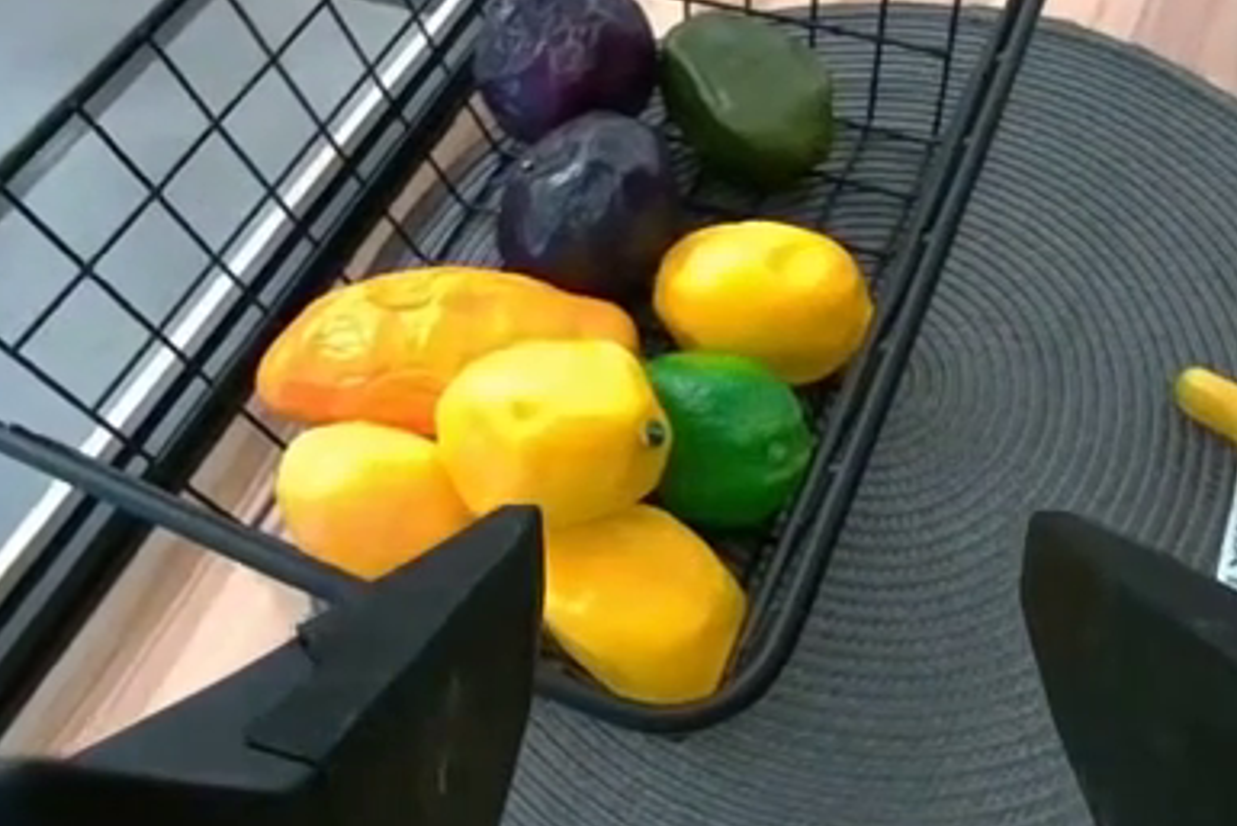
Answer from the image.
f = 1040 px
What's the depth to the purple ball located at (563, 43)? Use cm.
The purple ball located at (563, 43) sits about 35.9 cm away.
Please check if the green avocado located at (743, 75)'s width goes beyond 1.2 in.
yes
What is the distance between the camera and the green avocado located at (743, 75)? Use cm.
Somewhere near 37.6 cm.
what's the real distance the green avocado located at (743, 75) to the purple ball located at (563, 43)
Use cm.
That's roughly 6.5 cm.
